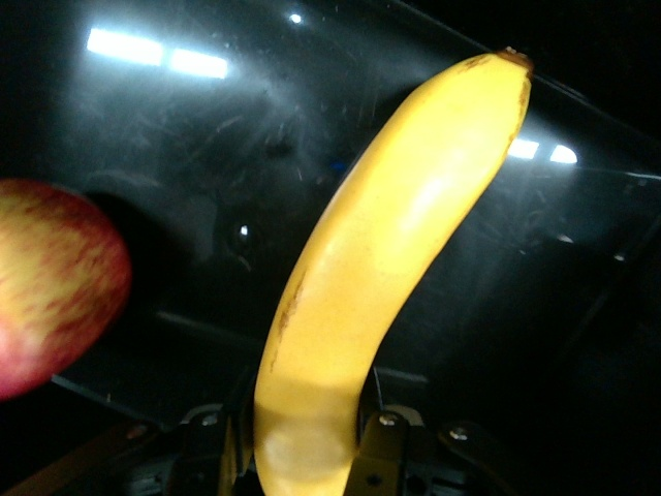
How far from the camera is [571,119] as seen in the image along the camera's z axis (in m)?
0.154

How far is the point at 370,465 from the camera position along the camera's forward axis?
9.1 centimetres

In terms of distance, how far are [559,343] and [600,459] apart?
0.046 m

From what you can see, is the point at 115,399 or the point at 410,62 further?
the point at 115,399

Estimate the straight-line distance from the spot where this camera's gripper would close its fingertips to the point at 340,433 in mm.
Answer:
42

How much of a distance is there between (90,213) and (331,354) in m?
0.105

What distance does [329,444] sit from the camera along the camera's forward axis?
0.407ft

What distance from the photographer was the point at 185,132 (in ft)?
0.532

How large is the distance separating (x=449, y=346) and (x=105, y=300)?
141 mm

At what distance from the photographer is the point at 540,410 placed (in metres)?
0.179

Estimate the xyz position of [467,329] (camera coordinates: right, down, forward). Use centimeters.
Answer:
(5.9, 3.4, 17.7)

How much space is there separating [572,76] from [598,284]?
85 millimetres

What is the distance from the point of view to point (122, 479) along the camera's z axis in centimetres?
10.0

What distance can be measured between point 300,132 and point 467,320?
0.353 feet

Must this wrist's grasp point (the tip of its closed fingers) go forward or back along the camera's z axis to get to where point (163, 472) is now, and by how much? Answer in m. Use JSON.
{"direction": "back", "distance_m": 0.060}

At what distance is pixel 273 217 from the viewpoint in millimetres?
169

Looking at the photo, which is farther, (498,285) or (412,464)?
(498,285)

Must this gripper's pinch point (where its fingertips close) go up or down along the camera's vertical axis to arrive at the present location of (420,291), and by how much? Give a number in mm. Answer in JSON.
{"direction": "up", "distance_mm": 45}

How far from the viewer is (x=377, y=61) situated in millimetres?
152

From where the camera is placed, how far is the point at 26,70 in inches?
6.29

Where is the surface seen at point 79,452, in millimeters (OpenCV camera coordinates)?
(-65, 51, 101)

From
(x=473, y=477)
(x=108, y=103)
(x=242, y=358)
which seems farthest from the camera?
(x=242, y=358)

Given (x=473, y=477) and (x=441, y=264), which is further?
(x=441, y=264)

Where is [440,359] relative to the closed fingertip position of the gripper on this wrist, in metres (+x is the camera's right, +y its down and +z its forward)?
(0.059, -0.014, 0.017)

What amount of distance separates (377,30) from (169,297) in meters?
0.140

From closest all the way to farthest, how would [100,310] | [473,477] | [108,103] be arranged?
[473,477]
[100,310]
[108,103]

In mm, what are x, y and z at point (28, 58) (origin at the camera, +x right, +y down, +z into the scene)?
(-122, -77, 159)
